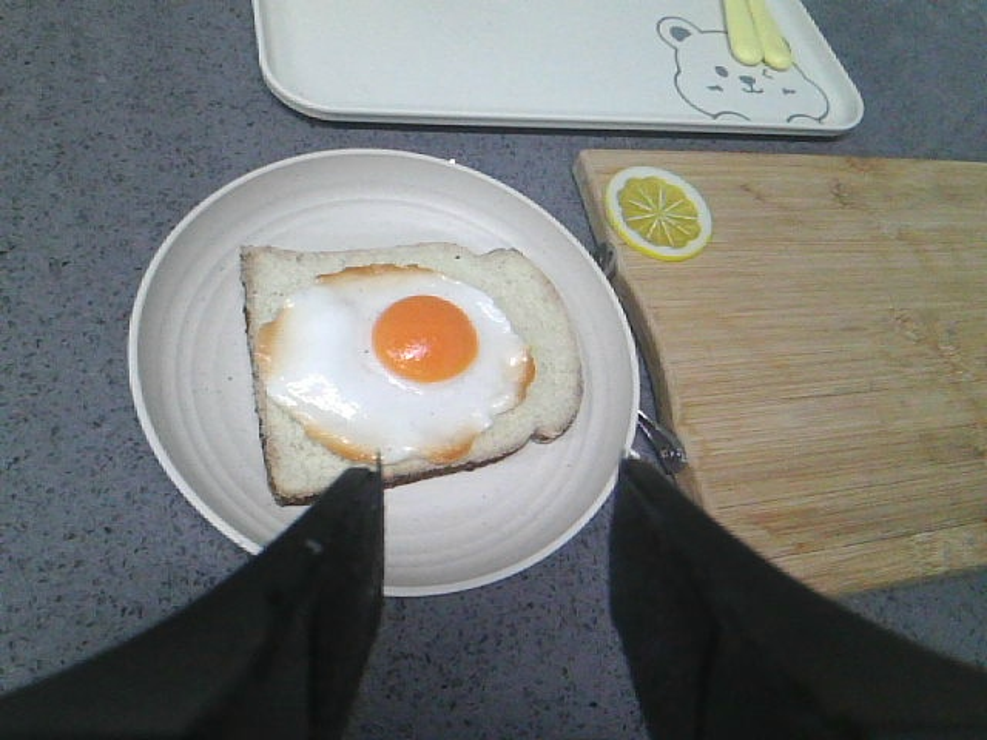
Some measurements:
1. To grasp the egg, what opening width is needed? Round it.
0.09 m
2. Which is the closer of the two, the white rectangular tray or the plate near (464, 531)?
The plate
3. Need depth of the egg from the camera. Round it.
0.29 m
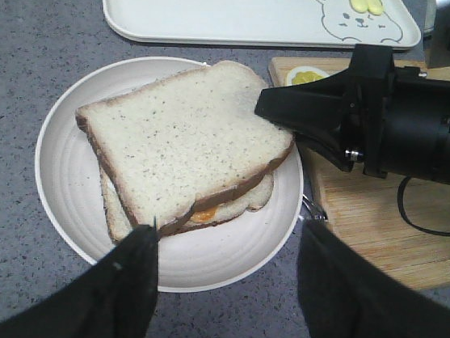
4. To grasp the bread near (182, 145), what opening width is needed? Round it.
0.12 m
5. Which is the closer of the two, the plate near (212, 257) or the white rectangular tray?
The plate
6. Need depth of the bread near (182, 145) from the camera. Round it.
0.27 m
